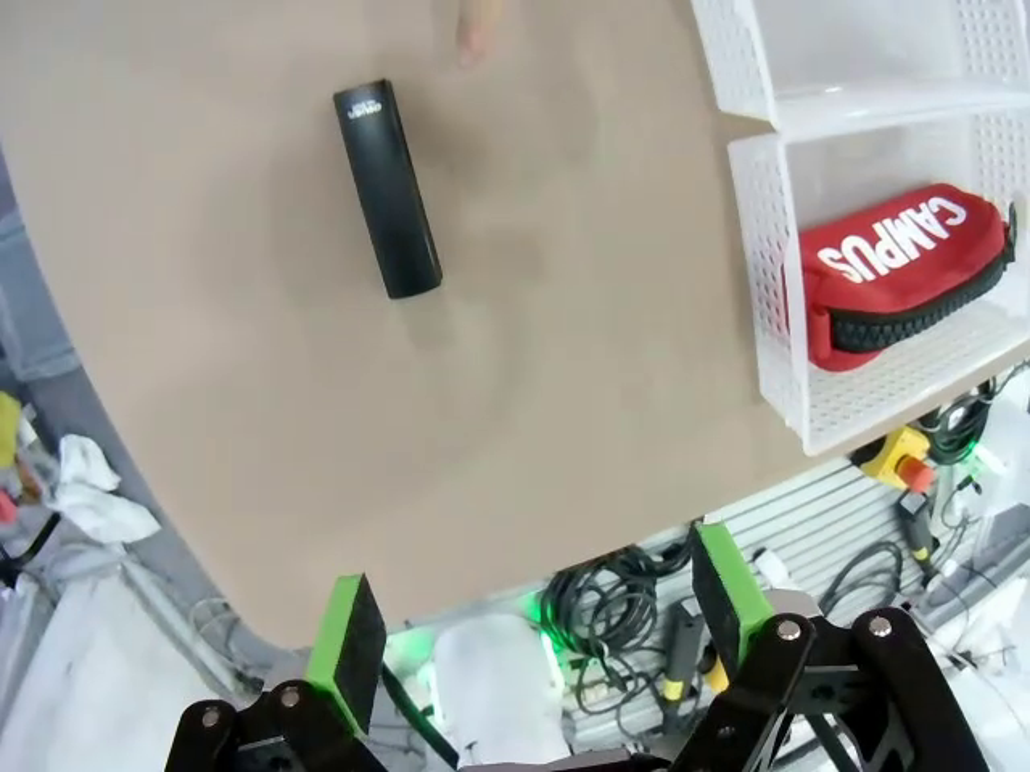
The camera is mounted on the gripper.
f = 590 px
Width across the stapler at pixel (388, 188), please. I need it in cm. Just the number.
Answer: 2.9
